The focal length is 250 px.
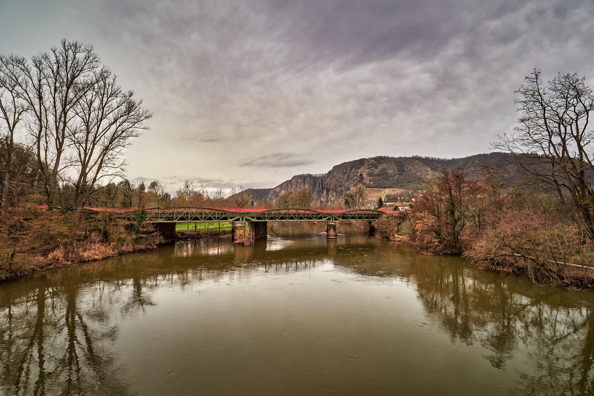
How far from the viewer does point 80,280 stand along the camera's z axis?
16.6 m

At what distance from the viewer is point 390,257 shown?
86.3 ft

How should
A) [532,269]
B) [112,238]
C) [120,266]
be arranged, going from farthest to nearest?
[112,238] > [120,266] > [532,269]

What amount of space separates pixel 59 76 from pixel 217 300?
2352 cm

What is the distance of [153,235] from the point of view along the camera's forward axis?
32.2m

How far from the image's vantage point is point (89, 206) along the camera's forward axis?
113 ft

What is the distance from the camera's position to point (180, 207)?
3338cm

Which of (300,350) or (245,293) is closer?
(300,350)

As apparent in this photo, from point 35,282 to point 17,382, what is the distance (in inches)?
495

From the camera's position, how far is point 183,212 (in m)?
34.4

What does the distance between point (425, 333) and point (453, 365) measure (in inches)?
85.8

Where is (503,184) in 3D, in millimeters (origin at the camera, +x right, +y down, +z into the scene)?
(20860, -1312, 25609)

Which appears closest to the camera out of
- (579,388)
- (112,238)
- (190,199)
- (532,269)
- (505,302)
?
(579,388)

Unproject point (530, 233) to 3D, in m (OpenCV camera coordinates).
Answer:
(14.36, 2.20, 15.66)

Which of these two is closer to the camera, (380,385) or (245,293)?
(380,385)

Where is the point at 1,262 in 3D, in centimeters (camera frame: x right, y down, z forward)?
(-1758, 383, 1511)

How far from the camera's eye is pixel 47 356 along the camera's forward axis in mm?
7898

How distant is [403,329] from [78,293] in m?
16.9

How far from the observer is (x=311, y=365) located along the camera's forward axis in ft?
25.1

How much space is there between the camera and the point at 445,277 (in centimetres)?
1872

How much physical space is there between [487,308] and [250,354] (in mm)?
11713

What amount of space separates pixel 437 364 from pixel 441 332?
2.57 metres

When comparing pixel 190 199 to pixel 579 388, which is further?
pixel 190 199
